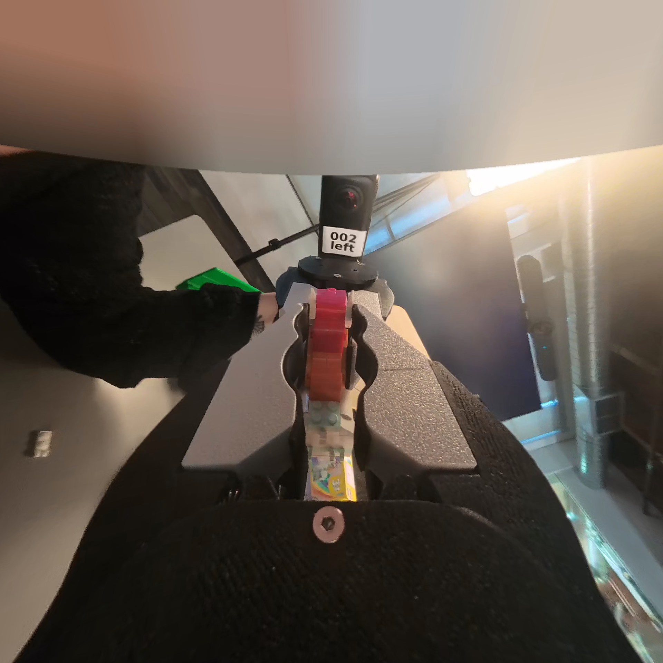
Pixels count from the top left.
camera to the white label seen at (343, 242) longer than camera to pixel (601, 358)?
no
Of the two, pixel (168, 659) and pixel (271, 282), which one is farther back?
pixel (271, 282)
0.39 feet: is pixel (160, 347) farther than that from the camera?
yes
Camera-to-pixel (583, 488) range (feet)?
about 13.5 feet
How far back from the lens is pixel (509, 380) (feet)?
about 6.5 feet
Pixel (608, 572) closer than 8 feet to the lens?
no
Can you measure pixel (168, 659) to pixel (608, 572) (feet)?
about 22.9 feet
